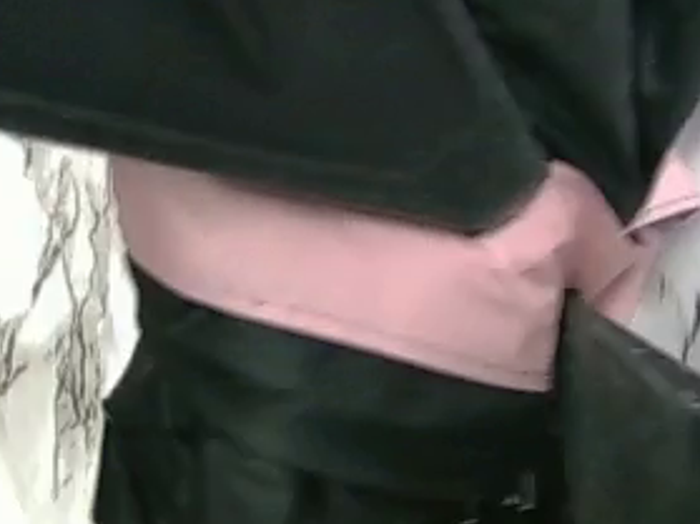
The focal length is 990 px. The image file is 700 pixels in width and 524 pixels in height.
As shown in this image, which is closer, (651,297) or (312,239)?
(312,239)

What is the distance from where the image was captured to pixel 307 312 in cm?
12.1

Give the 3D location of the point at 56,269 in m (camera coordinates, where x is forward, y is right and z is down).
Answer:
(0.219, -0.066, 0.002)

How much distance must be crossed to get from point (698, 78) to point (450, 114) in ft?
0.124

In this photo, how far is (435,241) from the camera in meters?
0.122

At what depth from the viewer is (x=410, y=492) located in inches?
4.93

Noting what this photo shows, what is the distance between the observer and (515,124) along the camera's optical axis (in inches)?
4.81

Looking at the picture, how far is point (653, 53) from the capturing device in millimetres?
128

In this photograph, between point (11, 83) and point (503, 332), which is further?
point (503, 332)

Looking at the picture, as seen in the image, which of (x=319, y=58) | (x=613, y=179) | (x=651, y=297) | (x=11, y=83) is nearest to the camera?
(x=11, y=83)

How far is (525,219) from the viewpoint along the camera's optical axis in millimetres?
126

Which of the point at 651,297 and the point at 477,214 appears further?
the point at 651,297

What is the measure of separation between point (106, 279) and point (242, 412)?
9.9 cm

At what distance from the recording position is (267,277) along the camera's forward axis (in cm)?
12.0

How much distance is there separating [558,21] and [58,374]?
0.149m

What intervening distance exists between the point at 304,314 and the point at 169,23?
4.0 centimetres

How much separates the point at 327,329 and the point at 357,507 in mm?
23

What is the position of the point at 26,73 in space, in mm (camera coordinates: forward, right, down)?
(89, -30, -17)

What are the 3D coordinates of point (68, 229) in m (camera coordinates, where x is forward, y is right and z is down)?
(0.216, -0.062, -0.007)

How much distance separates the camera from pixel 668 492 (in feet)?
0.354

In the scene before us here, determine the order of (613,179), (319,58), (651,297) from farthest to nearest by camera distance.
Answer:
(651,297)
(613,179)
(319,58)

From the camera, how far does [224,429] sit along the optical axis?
0.404 feet

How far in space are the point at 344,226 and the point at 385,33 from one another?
24 mm
